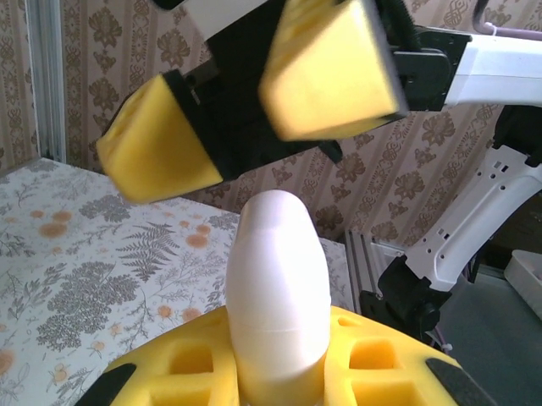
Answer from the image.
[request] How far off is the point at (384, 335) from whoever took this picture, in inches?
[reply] Its depth is about 2.7in.
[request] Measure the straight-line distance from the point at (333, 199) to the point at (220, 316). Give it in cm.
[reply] I get 70.9cm.
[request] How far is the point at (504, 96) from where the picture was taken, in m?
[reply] I'd say 0.294m.
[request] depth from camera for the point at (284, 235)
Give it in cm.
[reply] Roughly 6.4cm.
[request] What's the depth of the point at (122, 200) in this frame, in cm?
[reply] About 67.1cm.
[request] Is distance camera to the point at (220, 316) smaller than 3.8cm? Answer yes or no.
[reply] No.
